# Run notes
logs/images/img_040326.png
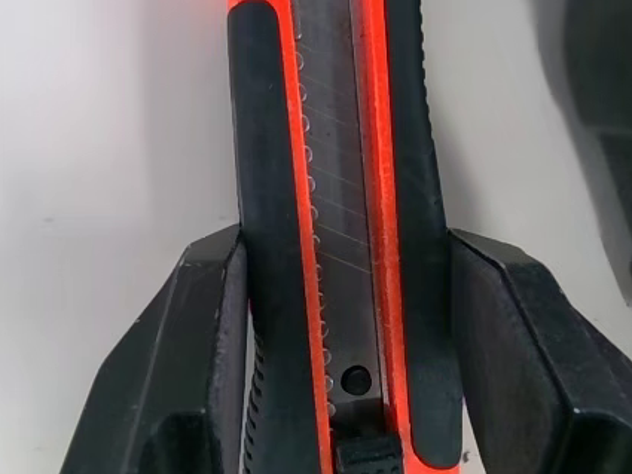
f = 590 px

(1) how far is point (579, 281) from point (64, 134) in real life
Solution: 9.8 centimeters
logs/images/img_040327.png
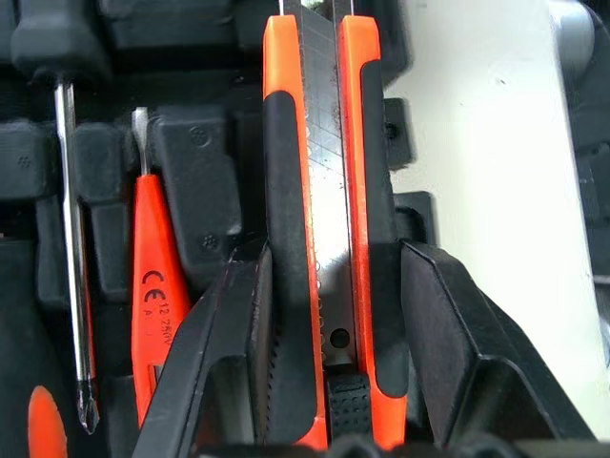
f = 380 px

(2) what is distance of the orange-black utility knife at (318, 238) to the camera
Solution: 10.1 centimeters
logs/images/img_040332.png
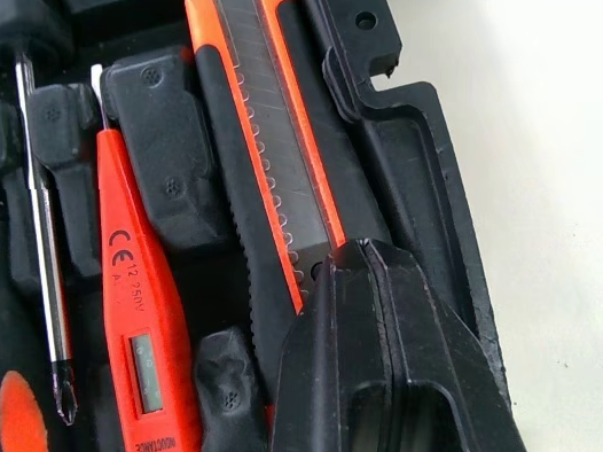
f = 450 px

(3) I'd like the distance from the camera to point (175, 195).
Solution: 10.3 centimeters
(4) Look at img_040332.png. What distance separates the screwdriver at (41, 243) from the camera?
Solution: 11.1 centimeters
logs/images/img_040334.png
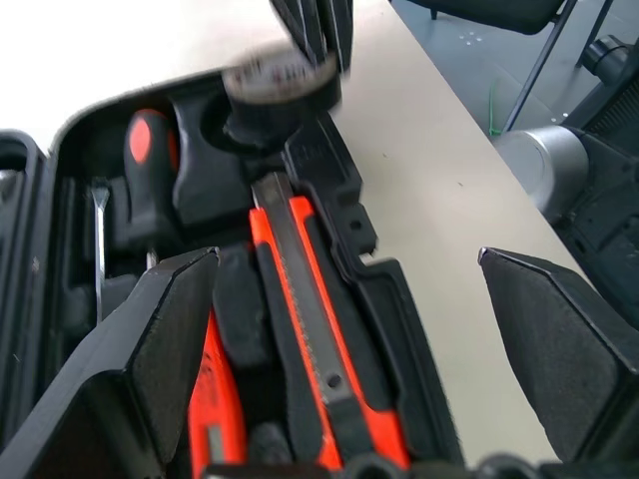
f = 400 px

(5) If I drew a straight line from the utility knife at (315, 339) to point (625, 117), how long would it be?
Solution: 53.7 centimeters
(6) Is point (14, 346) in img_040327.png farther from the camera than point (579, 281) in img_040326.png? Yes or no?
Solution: No
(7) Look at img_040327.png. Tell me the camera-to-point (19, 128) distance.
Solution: 9.5 centimeters
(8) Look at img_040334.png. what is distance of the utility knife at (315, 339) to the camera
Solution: 13.7 centimeters
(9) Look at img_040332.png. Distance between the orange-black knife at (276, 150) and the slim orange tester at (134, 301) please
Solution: 4.5 centimeters
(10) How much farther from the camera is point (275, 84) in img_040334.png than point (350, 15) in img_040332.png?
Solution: 7.4 centimeters
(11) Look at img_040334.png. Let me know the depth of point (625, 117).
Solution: 47.2 centimeters
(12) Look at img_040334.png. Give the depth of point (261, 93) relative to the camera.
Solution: 18.1 centimeters
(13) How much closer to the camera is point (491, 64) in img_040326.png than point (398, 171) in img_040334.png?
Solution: 9.5 centimeters
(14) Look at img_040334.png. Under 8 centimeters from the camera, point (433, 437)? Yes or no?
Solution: No
